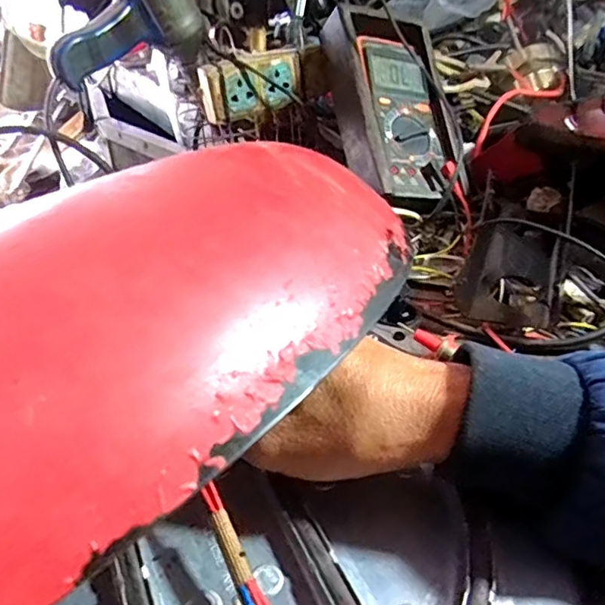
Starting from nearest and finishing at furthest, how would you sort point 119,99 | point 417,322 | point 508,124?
point 417,322
point 508,124
point 119,99

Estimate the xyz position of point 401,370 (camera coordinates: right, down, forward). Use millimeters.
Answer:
(41, 28, 234)

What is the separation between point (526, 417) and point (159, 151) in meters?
0.893

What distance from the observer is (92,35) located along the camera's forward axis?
50.3 cm

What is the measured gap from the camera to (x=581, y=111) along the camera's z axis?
644 millimetres

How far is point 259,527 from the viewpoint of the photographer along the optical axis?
24.8 cm

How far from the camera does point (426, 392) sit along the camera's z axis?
227 millimetres

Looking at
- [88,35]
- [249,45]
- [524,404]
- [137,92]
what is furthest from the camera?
[137,92]

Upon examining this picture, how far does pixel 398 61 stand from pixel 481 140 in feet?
0.459

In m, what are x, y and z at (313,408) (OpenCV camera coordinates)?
(0.004, 0.042, 0.226)

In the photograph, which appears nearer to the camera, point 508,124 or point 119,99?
point 508,124

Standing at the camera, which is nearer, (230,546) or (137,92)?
(230,546)

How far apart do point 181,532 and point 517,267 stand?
1.071 ft

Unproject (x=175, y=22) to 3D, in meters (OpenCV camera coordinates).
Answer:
(-0.121, -0.267, 0.540)

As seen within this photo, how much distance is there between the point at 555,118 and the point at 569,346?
0.357 meters

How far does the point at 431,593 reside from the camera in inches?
8.81

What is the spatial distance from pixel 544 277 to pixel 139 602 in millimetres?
366

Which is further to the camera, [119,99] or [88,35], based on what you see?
[119,99]

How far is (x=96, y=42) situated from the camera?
1.663 feet

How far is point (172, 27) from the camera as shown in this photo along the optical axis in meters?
0.539

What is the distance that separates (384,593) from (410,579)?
1.3 cm

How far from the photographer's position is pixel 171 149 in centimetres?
95.9

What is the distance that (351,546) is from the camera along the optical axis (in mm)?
240
